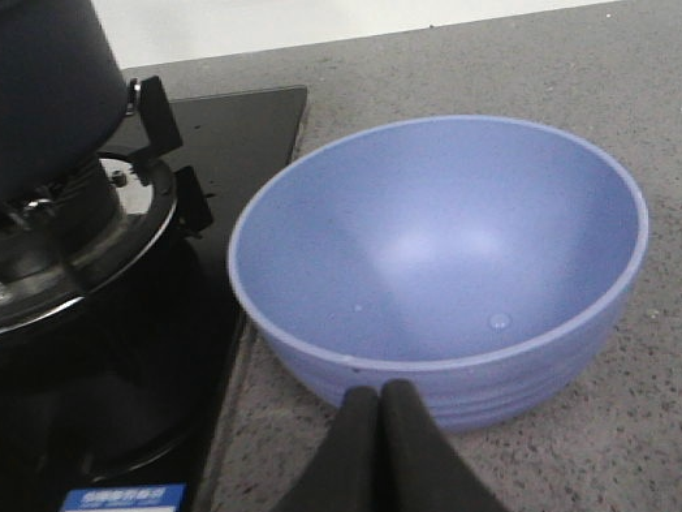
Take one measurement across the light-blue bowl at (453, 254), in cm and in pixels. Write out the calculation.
Physical size ≈ 14.4 cm
Opposite edges: (239, 220), (623, 305)
Size in the image = √((623 − 239)² + (305 − 220)²) = 393 px
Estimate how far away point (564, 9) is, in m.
0.562
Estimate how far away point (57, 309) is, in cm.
32.5
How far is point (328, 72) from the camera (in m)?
0.534
